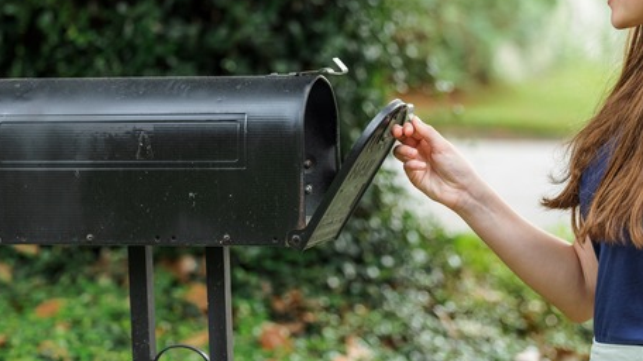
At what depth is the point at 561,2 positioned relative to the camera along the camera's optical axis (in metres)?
18.6

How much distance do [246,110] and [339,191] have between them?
0.25m

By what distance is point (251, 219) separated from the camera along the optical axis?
2.43 meters

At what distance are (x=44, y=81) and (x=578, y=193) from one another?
1.03 m

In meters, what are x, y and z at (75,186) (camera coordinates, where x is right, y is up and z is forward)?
(-0.45, -0.01, 2.48)

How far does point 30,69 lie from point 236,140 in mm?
3403

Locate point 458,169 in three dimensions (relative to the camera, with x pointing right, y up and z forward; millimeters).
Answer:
(252, 19, 2443)

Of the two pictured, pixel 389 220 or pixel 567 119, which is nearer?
pixel 389 220

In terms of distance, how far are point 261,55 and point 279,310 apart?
3.39ft

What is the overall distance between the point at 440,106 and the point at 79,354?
2.88 m

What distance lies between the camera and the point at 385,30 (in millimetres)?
5880

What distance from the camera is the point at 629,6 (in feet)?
7.27

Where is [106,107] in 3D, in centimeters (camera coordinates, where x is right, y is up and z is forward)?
(-40, 13, 247)

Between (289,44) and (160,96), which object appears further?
(289,44)

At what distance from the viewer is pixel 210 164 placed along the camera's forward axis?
7.99 feet

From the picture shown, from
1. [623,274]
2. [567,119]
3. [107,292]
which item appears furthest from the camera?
[567,119]

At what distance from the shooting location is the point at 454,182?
247cm

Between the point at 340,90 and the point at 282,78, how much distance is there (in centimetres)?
295

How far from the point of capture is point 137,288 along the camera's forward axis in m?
2.70

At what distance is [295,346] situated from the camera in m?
4.76

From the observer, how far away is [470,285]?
6.23m

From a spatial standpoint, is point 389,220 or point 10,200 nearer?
point 10,200

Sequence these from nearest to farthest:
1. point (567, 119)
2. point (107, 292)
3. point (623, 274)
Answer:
1. point (623, 274)
2. point (107, 292)
3. point (567, 119)
